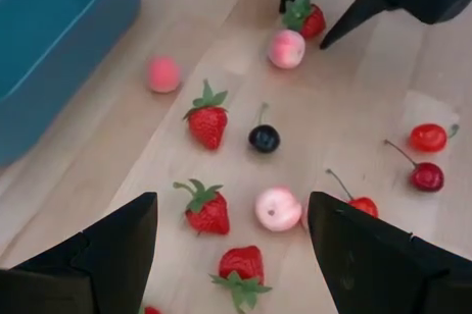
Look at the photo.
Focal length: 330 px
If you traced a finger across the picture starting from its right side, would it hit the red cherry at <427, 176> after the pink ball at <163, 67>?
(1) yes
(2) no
2
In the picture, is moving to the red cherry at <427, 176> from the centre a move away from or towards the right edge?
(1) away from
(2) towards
2
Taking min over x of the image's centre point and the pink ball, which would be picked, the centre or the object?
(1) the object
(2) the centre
1
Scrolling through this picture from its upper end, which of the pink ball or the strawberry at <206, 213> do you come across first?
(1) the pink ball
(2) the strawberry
1
